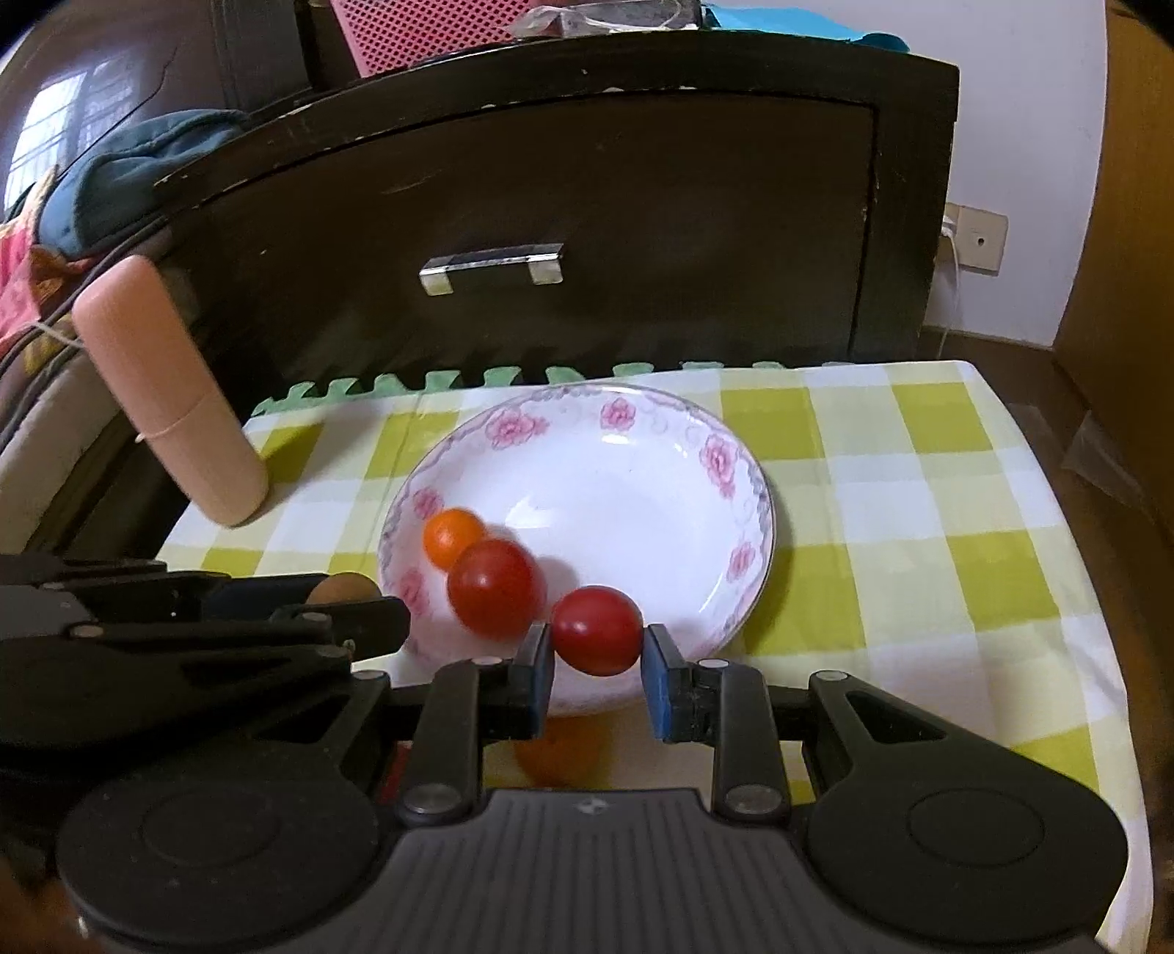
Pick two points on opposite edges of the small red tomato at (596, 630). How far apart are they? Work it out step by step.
Physical size: about 2.4 cm
Edge pixels: (596, 585), (596, 675)
Size in the image = 675 - 585 = 90 px
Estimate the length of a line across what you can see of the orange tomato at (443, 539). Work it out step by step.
Physical size: about 3.0 cm
Edge pixels: (427, 555), (472, 513)
Size in the image = sqrt((472 - 427)^2 + (555 - 513)^2) = 62 px
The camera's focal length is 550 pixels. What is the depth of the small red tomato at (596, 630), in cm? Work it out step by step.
Distance from the camera = focal length * physical size / size in the image = 550 * 2.4 / 90 = 14.7 cm
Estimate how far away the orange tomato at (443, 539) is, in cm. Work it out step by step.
Distance from the camera = focal length * physical size / size in the image = 550 * 3.0 / 62 = 26.6 cm
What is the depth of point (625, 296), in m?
0.326
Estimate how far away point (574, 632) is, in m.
0.141
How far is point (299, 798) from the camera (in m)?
0.051
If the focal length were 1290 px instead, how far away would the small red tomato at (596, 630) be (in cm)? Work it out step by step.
Distance from the camera = focal length * physical size / size in the image = 1290 * 2.4 / 90 = 34.4 cm
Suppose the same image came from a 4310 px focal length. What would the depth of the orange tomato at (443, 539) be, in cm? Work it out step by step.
Distance from the camera = focal length * physical size / size in the image = 4310 * 3.0 / 62 = 208.5 cm
